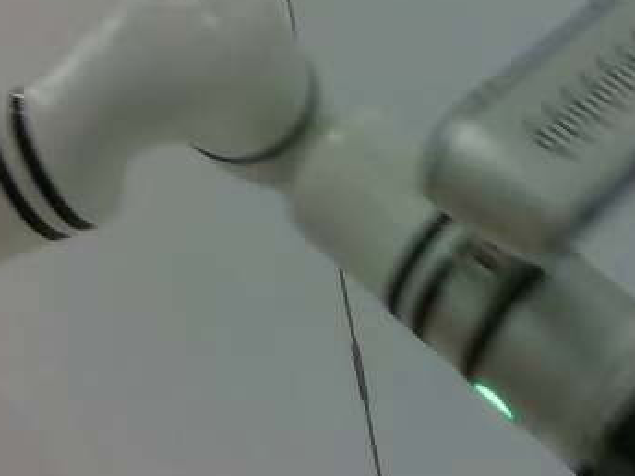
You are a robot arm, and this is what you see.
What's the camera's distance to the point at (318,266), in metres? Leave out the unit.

0.813

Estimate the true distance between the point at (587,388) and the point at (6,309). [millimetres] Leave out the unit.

545

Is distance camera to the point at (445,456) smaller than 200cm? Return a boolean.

true

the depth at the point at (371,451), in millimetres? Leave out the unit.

814

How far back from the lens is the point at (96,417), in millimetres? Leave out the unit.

799

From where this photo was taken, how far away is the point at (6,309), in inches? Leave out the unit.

31.3

